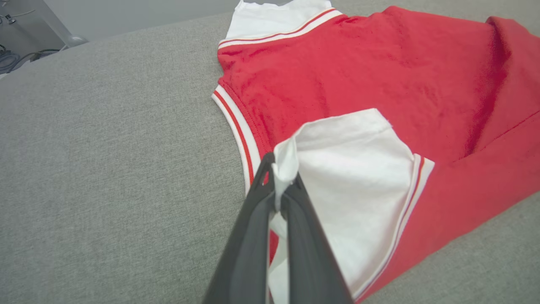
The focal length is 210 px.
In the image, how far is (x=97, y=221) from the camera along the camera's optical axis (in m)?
0.154

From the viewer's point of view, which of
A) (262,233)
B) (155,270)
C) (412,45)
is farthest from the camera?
(412,45)

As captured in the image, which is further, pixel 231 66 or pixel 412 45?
pixel 412 45

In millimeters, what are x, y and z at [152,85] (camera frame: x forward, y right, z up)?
(218, -124, 63)

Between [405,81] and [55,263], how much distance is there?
348 mm

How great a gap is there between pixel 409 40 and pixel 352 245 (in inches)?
9.54

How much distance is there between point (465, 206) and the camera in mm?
153

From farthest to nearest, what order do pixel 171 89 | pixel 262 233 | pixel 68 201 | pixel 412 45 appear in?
pixel 412 45 → pixel 171 89 → pixel 68 201 → pixel 262 233

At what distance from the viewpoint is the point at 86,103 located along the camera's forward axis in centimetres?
20.9

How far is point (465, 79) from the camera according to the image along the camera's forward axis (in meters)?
0.216

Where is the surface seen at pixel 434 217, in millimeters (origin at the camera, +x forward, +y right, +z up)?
(148, 122, -54)

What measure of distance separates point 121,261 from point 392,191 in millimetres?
199

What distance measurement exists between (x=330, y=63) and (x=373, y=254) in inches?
7.32

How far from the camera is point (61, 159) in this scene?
0.180 meters

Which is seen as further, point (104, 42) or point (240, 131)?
point (104, 42)

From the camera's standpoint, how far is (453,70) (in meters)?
0.222

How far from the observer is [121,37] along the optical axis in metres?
0.275

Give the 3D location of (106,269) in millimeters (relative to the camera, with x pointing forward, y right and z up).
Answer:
(140, -115, -89)

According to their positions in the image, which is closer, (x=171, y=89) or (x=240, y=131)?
(x=240, y=131)

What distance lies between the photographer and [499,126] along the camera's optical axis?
0.184 m

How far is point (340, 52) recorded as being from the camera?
23.4cm

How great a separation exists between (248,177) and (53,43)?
114.0 centimetres

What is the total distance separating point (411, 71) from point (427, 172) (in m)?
0.124
